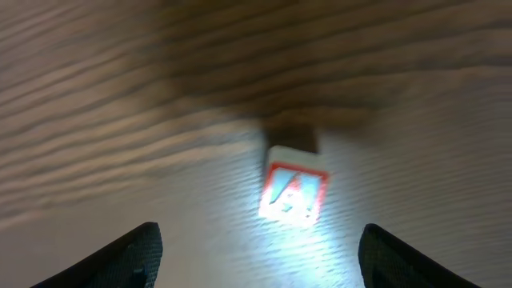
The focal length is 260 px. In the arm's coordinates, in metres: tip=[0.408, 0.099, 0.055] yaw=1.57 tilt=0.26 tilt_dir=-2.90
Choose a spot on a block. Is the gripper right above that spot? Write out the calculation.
Block: pixel (295, 194)
Going straight down, the gripper lands at: (260, 198)
Gap right in the image ≈ 0.017 m
Gap up in the image ≈ 0.003 m
Image right, in the arm's axes = (cos(yaw), sin(yaw)) = (cos(1.57), sin(1.57)) = (0.001, 1.000)
Image up, in the arm's axes = (-sin(yaw), cos(yaw)) = (-1.000, 0.001)
Move = gap right × image right + gap up × image up = 0.017 × (0.001, 1.000) + 0.003 × (-1.000, 0.001) = (-0.003, 0.017) m
Target = tip + move = (0.408, 0.099) + (-0.003, 0.017) = (0.405, 0.116) m
Distance to move = √((-0.003)² + 0.017²) = 0.017 m
Lined up (within 0.02 m)? 0.017 < 0.02, so yes
